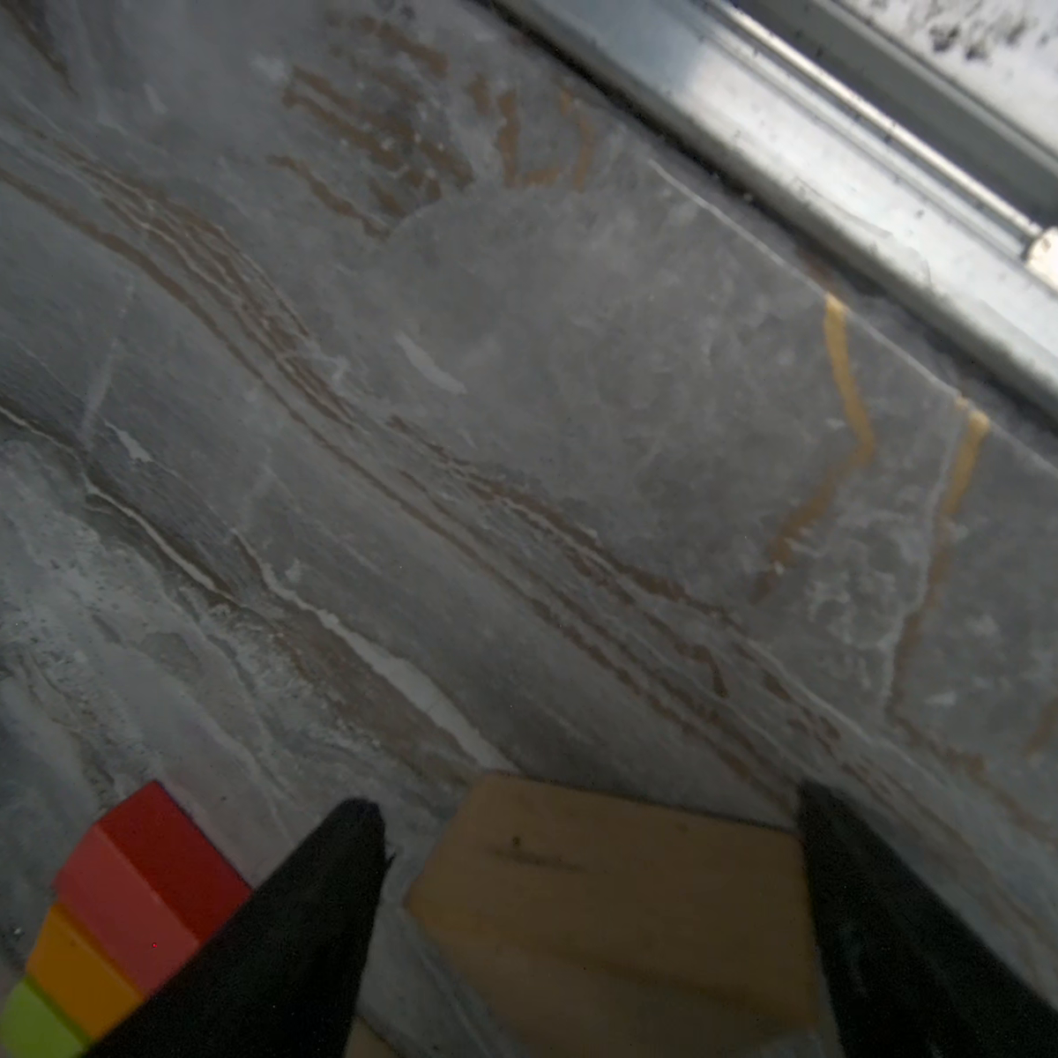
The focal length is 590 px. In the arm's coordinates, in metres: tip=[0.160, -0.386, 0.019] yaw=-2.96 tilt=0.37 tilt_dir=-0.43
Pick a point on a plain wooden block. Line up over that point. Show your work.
Plain wooden block: at (622, 964)
Going straight down, the gripper lands at: (596, 834)
Error right in the picture ≈ 0.009 m
Error up in the picture ≈ -0.001 m
Picture right, in the arm's axes = (cos(yaw), sin(yaw)) = (cos(-2.96), sin(-2.96)) = (-0.984, -0.181)
Picture up, in the arm's axes = (-sin(yaw), cos(yaw)) = (0.181, -0.984)
Move = error right · picture right + error up · picture up = 0.009 · (-0.984, -0.181) + (-0.001) · (0.181, -0.984) = (-0.009, -0.001) m
New position = tip + move = (0.160, -0.386) + (-0.009, -0.001) = (0.151, -0.387) m
Length of the move = √((-0.009)² + (-0.001)²) = 0.009 m
Already lined up (within 0.02 m)? 0.009 < 0.02, so yes
